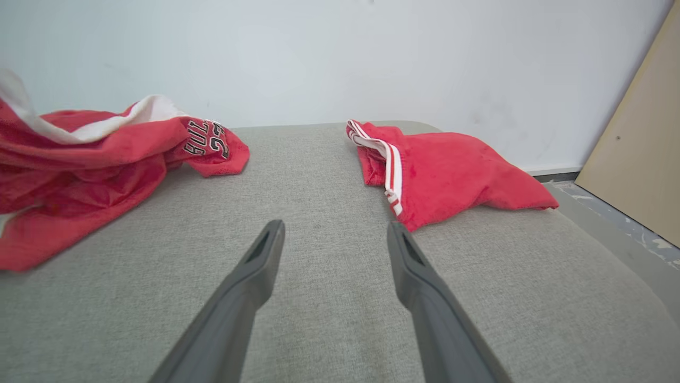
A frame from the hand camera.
Prompt: Estimate the distance that separates the surface at (596, 169) and the surface at (495, 343).
A: 218.7 cm B: 117.4 cm C: 407.5 cm D: 759.0 cm
Response: B

Prompt: Estimate the distance that separates the surface at (519, 313) and the surface at (401, 59).
A: 28.1 cm B: 61.5 cm C: 19.0 cm D: 41.5 cm
Response: B

Prompt: Estimate the distance that separates the surface at (426, 297) and the surface at (451, 355).
Response: 1.7 cm

Prompt: How far is the surface at (596, 169) from where the picture was taken?
A: 30.5 cm B: 166.4 cm C: 53.7 cm D: 94.5 cm
Response: D

Prompt: Compare the depth of the surface at (495, 343) and the surface at (426, 297). Which is farther?
A: the surface at (426, 297) B: the surface at (495, 343)
Response: B

Prompt: How far from the camera would you say the surface at (308, 125) is?
A: 28.4 cm B: 69.2 cm C: 44.3 cm
Response: C

Prompt: Nearer to camera: the surface at (451, 355), or the surface at (401, 59)?
A: the surface at (401, 59) B: the surface at (451, 355)
Response: B

Prompt: Looking at this photo, what's the depth of the surface at (519, 313)?
A: 18.4 cm B: 9.3 cm C: 4.6 cm D: 36.7 cm
Response: A

